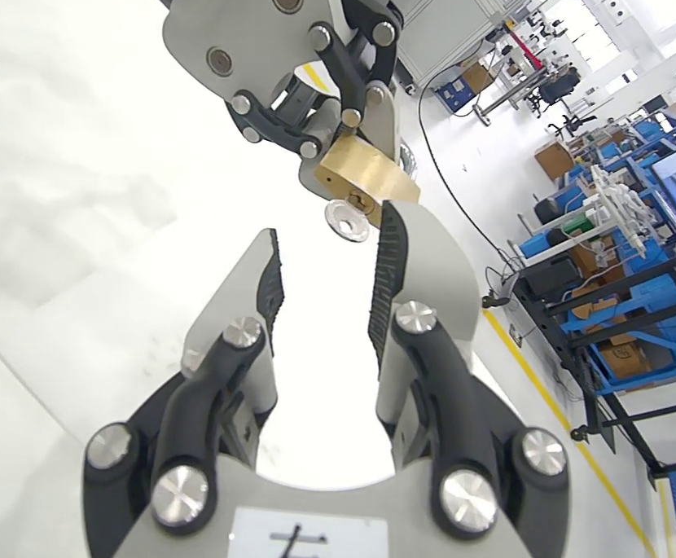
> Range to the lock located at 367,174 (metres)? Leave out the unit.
0.16
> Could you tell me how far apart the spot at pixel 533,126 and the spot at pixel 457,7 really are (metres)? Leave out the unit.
4.36
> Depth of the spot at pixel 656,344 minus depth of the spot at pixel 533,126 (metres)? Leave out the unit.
-3.89
